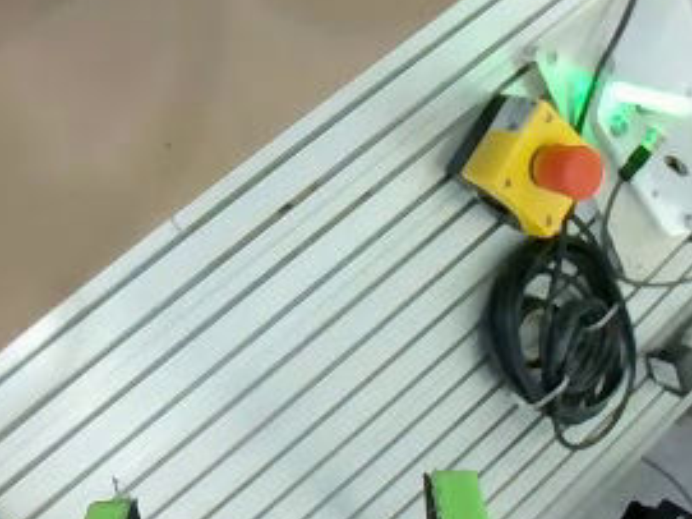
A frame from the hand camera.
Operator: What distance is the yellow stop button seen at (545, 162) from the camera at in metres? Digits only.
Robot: 0.630
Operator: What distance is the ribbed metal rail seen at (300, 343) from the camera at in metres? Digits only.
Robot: 0.650
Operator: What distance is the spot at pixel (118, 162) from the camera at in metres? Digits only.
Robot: 0.420
